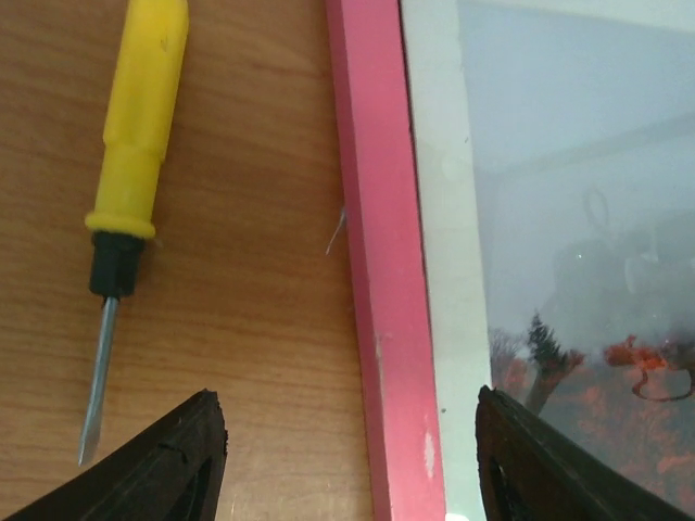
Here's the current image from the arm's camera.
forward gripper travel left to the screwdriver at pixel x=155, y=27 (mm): 74
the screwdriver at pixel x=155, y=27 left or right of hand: left
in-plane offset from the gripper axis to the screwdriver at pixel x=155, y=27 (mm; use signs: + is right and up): [-59, 83]
